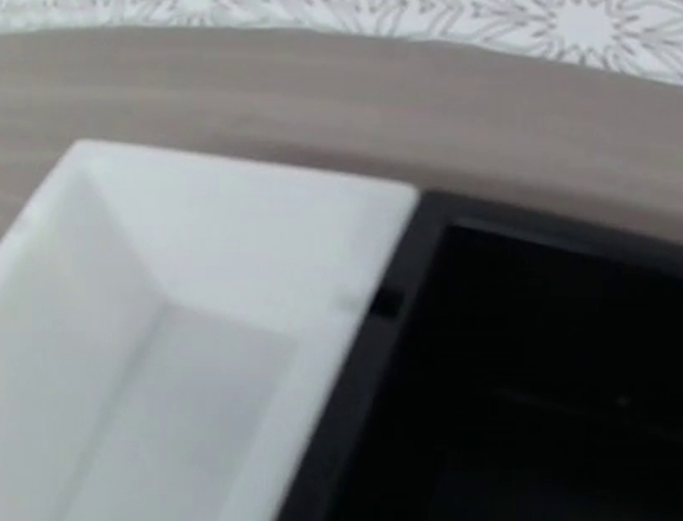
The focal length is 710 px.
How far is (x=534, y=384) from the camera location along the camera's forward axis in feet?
0.65

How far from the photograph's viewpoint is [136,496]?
220 mm

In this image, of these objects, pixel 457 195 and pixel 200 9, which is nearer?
pixel 457 195

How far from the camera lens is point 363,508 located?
141 millimetres

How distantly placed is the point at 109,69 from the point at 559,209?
28.1 centimetres

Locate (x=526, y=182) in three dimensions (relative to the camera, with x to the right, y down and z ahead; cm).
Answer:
(7.1, -3.1, 26.9)

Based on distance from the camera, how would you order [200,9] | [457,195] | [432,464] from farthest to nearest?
[200,9]
[432,464]
[457,195]

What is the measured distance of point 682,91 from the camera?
28.7cm

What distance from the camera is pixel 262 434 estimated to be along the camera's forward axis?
14.0 centimetres

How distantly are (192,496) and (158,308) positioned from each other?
0.07m

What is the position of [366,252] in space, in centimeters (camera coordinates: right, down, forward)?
(0.6, -0.2, 16.1)

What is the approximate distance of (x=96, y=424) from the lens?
23.5cm

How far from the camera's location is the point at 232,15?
421mm

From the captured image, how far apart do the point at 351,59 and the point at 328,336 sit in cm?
22.6

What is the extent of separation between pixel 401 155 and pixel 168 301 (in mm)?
112

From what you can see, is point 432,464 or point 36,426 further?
point 36,426

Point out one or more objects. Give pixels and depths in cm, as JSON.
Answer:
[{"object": "black bin", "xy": [646, 263], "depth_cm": 14.3}]

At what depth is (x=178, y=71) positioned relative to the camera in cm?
37.3
